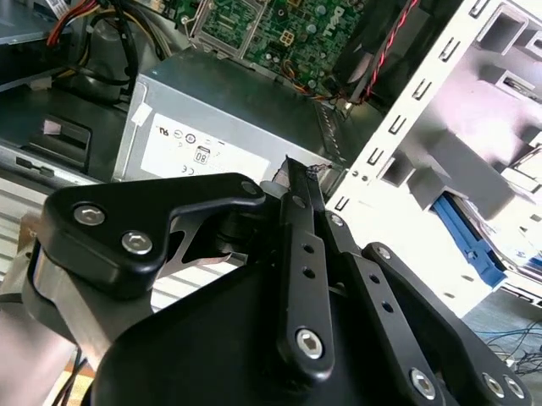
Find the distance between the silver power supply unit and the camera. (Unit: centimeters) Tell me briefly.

About 20.5cm from the camera.

